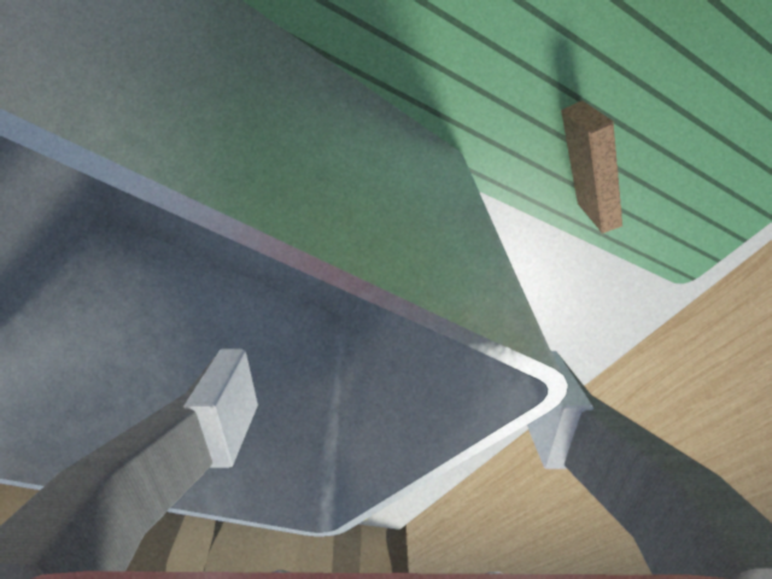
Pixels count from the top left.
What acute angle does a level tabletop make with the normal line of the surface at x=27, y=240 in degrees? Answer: 0°
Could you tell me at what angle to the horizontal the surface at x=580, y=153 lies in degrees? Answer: 90°
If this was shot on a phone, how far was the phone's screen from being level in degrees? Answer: 41°
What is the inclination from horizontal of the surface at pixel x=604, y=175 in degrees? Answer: 0°
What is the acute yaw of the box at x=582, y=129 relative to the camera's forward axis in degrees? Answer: 25°
